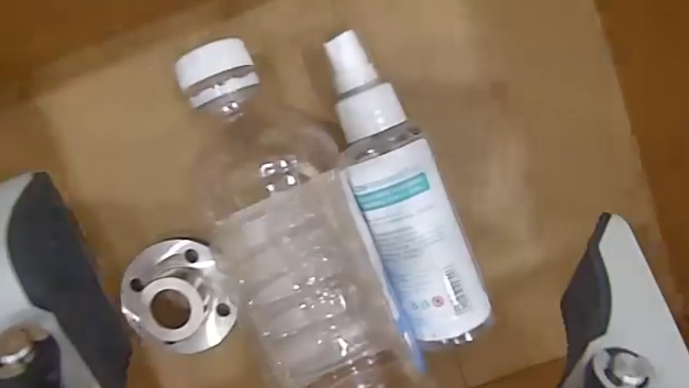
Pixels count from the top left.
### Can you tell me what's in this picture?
A clear plastic bottle with a white cap, a labelled spray bottle and a round metal flange are on a brown surface, with gripper fingers at the left and right edges.

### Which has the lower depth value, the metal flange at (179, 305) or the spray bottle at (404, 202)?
The spray bottle is in front.

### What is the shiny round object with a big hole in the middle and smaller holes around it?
It is a metal flange.

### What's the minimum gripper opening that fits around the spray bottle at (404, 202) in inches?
1.3 inches

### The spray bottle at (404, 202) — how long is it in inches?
About 5.0 inches.

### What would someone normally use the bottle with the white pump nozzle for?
It is normally used for spraying out a liquid as a mist.

